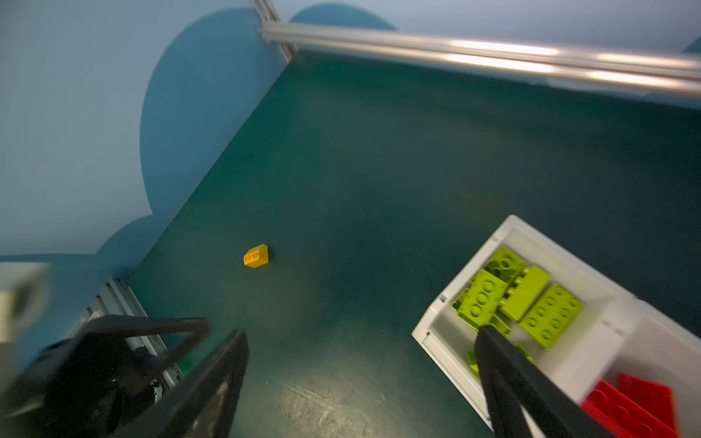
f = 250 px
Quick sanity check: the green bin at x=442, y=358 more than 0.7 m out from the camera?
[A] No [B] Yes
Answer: [A]
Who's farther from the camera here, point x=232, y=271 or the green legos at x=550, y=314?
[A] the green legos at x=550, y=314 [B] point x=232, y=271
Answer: [B]
